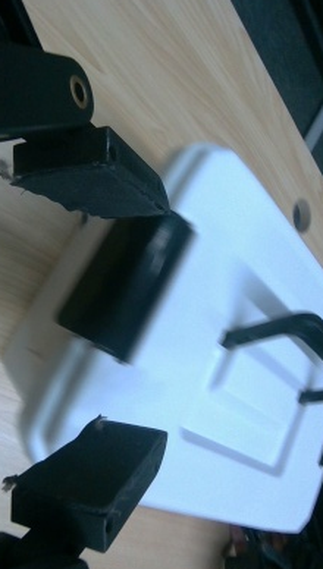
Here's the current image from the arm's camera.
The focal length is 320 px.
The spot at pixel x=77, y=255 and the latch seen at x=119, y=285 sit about eleven centimetres from each other.
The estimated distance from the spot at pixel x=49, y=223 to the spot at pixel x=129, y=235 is fifteen centimetres.
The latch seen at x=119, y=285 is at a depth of fourteen centimetres.
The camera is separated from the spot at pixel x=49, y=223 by twenty-five centimetres.
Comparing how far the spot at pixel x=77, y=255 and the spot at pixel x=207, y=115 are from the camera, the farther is the spot at pixel x=207, y=115.
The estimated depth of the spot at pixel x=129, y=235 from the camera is thirteen centimetres.
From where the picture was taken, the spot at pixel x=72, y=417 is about thirteen centimetres away.
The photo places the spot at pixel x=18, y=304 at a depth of twenty-four centimetres.
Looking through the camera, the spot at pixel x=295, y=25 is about one hundred forty-eight centimetres away.
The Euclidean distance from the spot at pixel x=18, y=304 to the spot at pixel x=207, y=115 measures twenty-eight centimetres.
